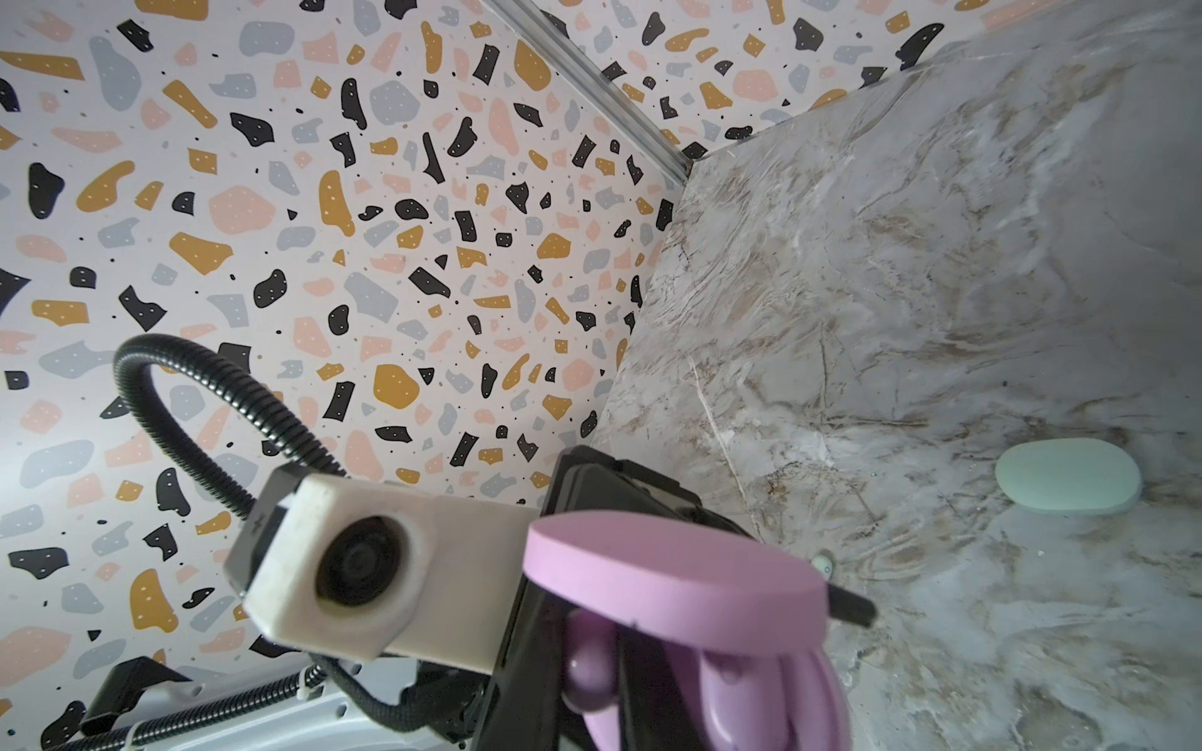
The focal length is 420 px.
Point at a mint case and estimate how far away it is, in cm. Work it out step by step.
Position in the image: (1068, 477)
Opposite edges: (1067, 438), (1069, 514)
Apparent size = sqrt((1069 - 1067)^2 + (514 - 438)^2) = 76 px
True size: about 4.3 cm
Distance from the camera = focal length * true size / apparent size = 420 * 4.3 / 76 = 23.8 cm
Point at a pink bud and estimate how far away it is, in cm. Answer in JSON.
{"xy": [588, 662], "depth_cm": 7.9}
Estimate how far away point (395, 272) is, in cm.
59.4
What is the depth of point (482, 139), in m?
0.63
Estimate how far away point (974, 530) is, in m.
0.29
